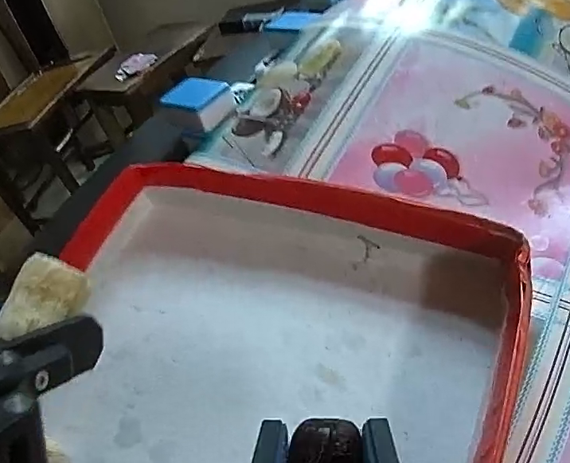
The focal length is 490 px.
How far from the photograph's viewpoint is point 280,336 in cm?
20.1

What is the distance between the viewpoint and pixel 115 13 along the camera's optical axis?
1.739 meters

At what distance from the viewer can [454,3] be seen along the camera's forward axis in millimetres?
296

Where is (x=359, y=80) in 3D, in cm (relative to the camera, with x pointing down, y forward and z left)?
(-9.1, 27.9, -4.2)

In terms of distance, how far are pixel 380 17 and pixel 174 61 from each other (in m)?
1.008

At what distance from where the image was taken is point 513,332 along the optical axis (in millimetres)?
157

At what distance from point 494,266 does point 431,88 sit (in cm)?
12.3

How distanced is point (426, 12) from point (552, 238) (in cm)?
17.7

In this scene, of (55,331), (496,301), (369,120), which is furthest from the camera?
(369,120)

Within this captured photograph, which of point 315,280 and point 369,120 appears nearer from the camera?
point 315,280

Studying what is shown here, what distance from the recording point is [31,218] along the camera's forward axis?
5.181 feet

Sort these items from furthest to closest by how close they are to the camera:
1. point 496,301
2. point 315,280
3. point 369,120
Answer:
point 369,120, point 315,280, point 496,301

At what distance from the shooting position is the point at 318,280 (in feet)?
0.710

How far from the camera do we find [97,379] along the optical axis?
20.7 cm

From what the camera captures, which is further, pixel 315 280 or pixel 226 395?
pixel 315 280

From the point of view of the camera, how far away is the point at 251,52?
1.316ft

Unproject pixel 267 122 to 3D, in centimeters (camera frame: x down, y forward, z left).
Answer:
(-6.4, 28.1, 1.0)

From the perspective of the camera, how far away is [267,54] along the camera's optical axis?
380mm

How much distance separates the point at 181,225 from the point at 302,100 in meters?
0.101

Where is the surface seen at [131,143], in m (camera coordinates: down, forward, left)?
(-0.068, 0.351, 0.114)

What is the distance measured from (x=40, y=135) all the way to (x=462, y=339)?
1.282m

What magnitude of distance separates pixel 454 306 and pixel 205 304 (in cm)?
11.1

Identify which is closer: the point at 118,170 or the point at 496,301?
the point at 496,301
